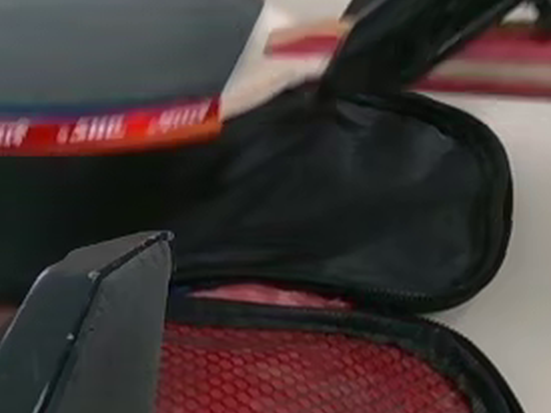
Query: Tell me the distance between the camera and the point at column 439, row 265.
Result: about 0.259 m
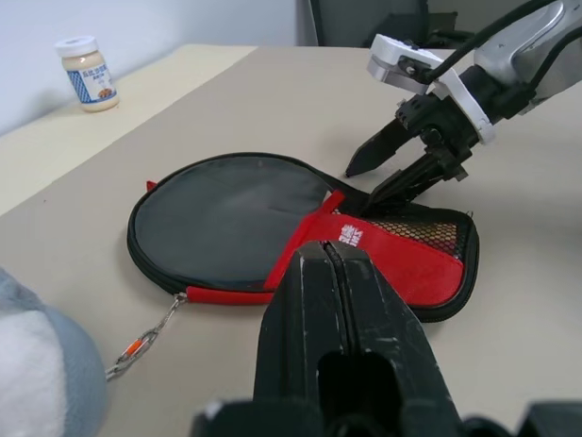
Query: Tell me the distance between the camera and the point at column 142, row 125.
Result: about 0.526 m
